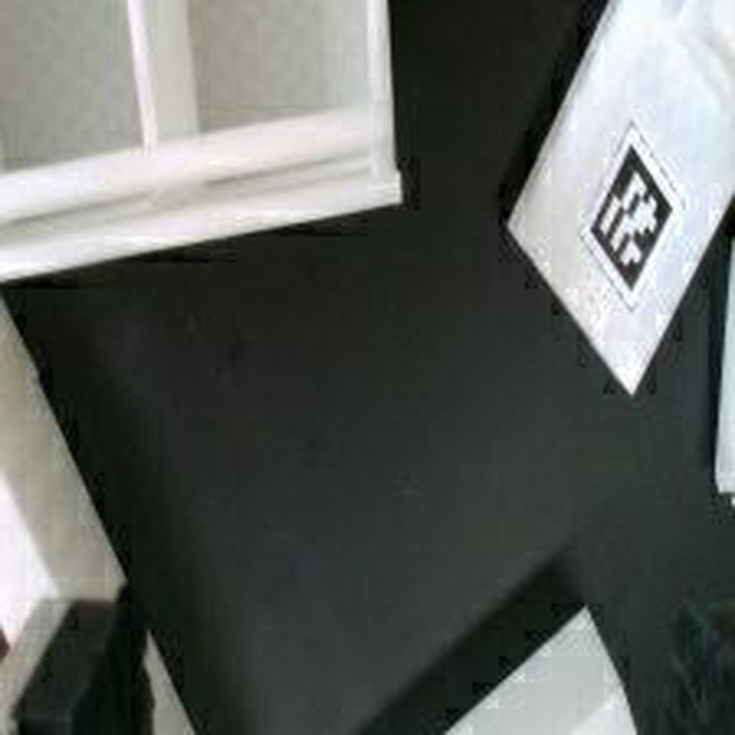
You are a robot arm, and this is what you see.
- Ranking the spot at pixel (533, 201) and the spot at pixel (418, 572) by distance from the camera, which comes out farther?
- the spot at pixel (418, 572)
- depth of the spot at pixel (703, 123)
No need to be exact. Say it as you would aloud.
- seven inches
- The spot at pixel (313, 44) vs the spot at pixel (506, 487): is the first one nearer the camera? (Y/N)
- Y
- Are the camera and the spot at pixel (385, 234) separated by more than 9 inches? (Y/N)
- N
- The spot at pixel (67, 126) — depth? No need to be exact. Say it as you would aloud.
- seven inches
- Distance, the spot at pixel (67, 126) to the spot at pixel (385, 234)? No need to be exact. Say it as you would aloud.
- four inches
